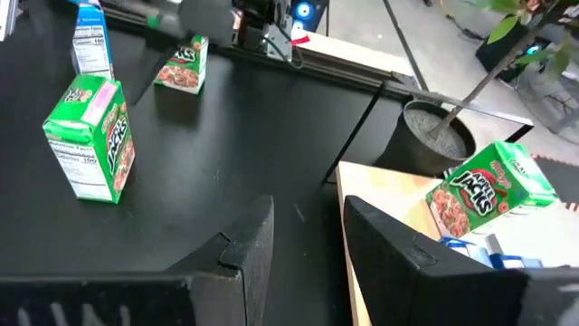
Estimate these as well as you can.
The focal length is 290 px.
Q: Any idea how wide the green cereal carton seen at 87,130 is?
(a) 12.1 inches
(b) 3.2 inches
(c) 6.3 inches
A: (b)
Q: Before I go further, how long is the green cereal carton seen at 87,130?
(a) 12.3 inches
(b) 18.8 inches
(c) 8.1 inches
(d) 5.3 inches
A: (d)
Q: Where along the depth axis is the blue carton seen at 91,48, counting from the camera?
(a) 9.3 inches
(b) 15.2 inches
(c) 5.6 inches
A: (b)
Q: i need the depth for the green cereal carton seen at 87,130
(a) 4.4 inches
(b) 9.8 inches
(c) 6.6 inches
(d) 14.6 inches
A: (b)
